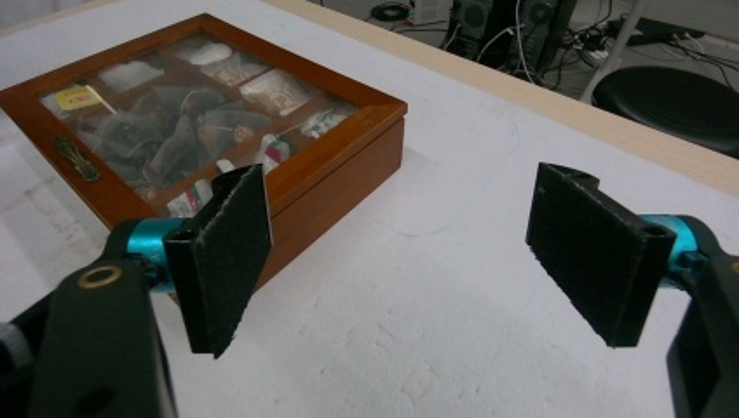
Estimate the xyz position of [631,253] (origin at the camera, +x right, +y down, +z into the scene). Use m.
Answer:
(0.052, 0.009, 0.074)

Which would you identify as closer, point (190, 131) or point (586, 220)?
point (586, 220)

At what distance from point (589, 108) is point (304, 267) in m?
0.343

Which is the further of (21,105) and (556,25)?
(556,25)

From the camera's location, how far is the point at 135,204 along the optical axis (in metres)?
0.217

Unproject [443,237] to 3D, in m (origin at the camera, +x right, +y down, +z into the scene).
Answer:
(0.055, 0.020, 0.276)

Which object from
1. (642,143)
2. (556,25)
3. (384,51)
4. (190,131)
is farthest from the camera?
(556,25)

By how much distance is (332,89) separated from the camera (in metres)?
0.300

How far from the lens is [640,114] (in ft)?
2.390

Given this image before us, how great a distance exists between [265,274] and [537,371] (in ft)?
0.570

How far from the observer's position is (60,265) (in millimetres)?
261

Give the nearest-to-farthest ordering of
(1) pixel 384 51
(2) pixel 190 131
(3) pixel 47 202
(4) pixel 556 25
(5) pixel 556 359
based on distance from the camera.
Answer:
1. (5) pixel 556 359
2. (2) pixel 190 131
3. (3) pixel 47 202
4. (1) pixel 384 51
5. (4) pixel 556 25

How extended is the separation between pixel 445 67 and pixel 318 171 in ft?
0.918

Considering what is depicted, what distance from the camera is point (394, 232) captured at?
0.914 ft

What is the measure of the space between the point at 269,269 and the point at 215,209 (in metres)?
0.169

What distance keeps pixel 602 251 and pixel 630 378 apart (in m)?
0.185

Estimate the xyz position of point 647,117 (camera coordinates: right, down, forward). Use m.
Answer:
(0.539, -0.178, 0.724)

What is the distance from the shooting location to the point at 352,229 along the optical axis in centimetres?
28.1

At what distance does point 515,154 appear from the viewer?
33.5cm

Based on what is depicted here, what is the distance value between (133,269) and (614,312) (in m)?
0.097

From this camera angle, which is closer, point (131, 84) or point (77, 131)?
point (77, 131)

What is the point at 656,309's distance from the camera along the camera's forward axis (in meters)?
0.240

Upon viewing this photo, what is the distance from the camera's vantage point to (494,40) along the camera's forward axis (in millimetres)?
1485
